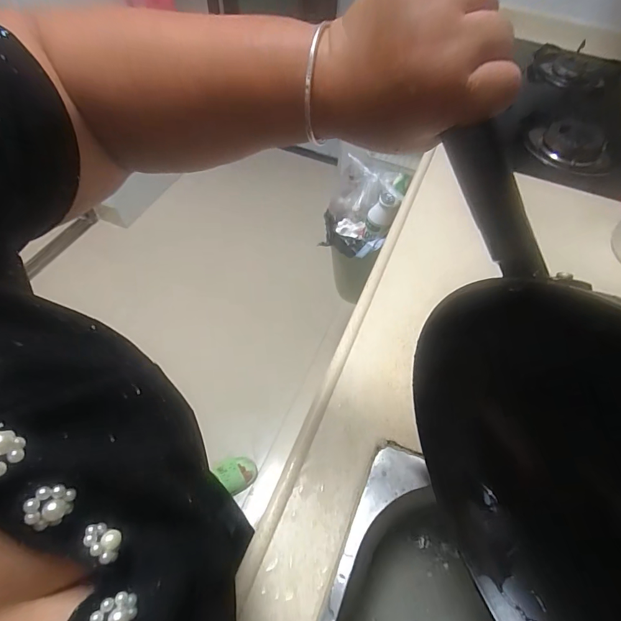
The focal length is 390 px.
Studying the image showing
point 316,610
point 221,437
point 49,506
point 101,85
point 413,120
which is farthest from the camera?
point 221,437

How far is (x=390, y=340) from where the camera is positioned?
59.1 centimetres

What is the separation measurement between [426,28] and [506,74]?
46mm

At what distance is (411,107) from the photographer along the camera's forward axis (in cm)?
20.6

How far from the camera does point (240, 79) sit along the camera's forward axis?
9.06 inches

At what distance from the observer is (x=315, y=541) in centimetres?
43.2

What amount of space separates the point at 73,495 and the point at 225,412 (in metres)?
1.259

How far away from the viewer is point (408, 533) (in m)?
0.521

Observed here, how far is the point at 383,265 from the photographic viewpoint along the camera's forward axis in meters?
0.678

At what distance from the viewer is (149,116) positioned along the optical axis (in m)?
0.257

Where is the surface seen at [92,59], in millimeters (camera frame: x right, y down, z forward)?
(-131, -151, 244)

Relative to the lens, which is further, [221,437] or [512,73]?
[221,437]

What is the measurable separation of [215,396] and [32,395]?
1274 millimetres

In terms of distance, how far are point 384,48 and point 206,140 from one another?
133 mm

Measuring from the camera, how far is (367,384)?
54.7 centimetres

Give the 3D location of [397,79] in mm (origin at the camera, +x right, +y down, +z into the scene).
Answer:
(44, -115, 195)

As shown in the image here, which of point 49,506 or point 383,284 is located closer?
point 49,506

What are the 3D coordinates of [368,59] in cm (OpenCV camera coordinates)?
(3.0, -12.8, 20.1)

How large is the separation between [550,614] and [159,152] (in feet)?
1.695

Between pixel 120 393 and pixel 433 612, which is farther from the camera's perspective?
pixel 433 612

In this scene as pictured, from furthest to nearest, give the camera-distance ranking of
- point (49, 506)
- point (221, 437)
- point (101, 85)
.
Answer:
point (221, 437), point (101, 85), point (49, 506)

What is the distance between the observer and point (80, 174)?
0.258m

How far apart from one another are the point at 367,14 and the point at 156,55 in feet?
0.416
